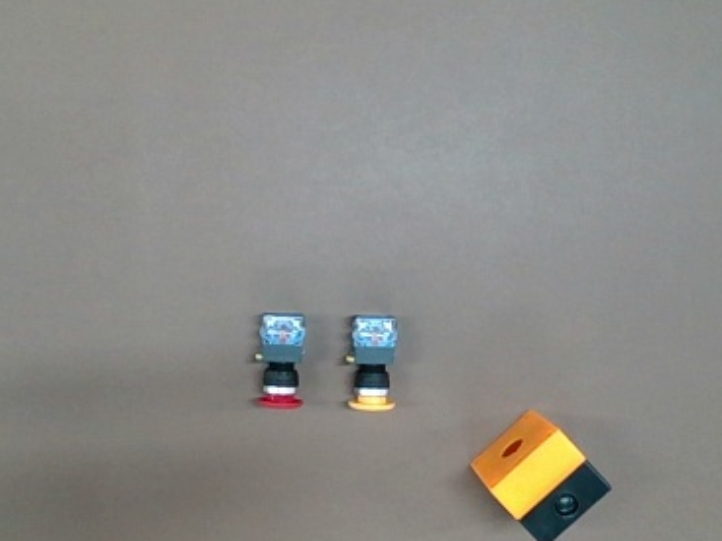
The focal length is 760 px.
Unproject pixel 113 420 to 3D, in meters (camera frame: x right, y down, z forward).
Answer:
(-0.210, 0.127, 0.626)

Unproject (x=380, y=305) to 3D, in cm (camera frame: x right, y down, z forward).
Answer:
(1.6, 3.0, 64.0)

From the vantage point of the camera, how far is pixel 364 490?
645 mm

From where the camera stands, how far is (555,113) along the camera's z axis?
2.116ft

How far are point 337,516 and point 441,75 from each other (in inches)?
14.94

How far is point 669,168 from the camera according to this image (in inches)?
25.74

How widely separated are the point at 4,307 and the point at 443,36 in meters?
0.425

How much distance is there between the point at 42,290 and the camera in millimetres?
619

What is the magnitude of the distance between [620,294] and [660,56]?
19.7 cm

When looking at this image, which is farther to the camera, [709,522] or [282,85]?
[709,522]

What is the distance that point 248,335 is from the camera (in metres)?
0.633

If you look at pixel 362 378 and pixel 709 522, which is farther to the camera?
pixel 709 522

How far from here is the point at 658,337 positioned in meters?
0.659

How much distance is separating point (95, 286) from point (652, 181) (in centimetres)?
47.1

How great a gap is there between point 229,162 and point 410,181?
14.9 centimetres

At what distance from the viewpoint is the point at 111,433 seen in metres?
0.626

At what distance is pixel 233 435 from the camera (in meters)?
0.634

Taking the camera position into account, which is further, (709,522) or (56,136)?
(709,522)

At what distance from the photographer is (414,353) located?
0.644 m

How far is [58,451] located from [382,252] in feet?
1.058

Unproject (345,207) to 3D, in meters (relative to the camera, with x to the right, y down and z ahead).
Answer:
(-0.014, -0.051, 0.635)
